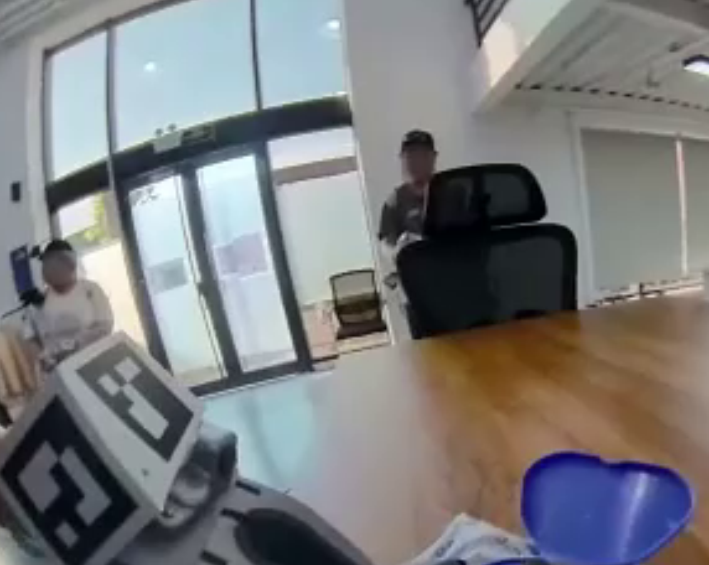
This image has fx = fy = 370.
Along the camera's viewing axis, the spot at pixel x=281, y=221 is 165 in out.
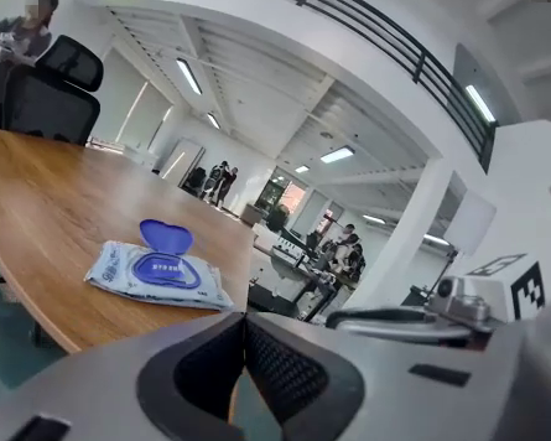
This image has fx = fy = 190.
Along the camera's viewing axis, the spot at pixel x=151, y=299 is 8 in out.
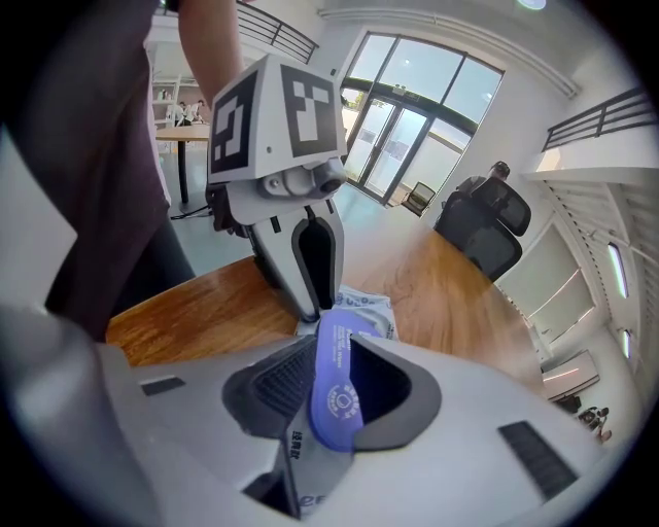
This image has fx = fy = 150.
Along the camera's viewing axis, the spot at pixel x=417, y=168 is 118 in out.
